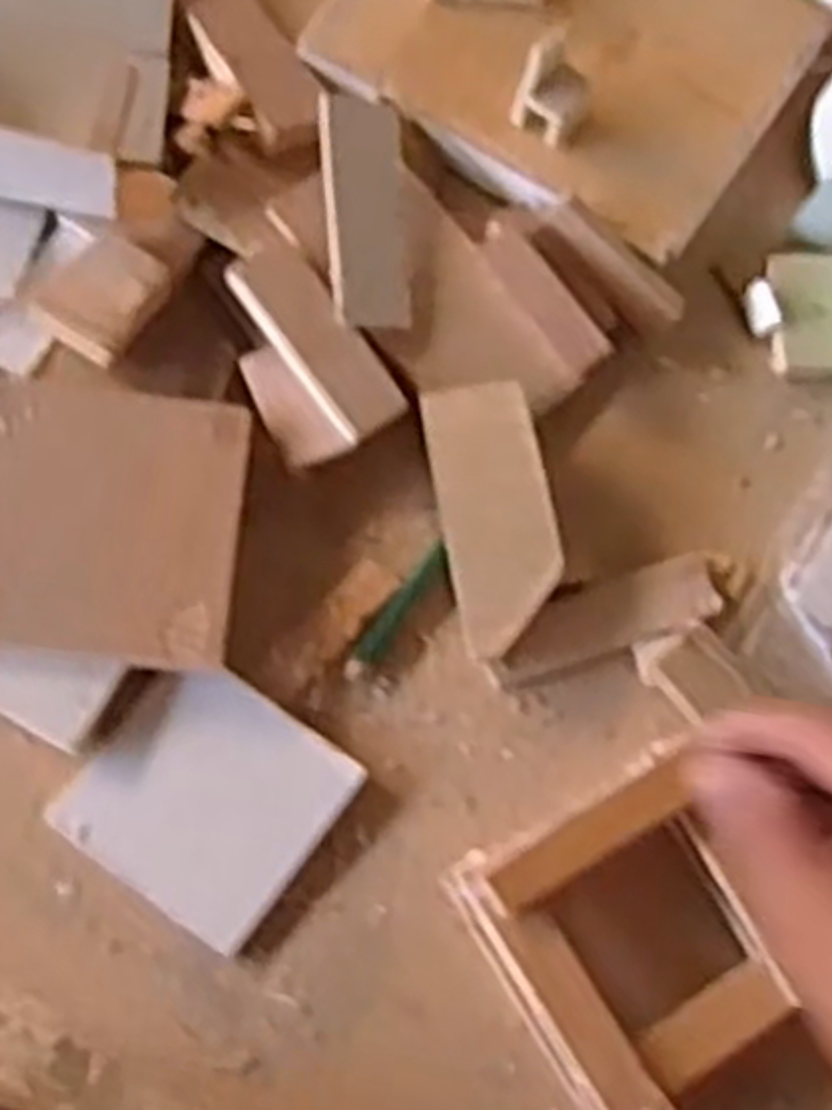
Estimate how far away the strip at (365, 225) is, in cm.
55.8
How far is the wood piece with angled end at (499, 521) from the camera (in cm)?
53.1
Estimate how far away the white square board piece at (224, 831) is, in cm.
51.2
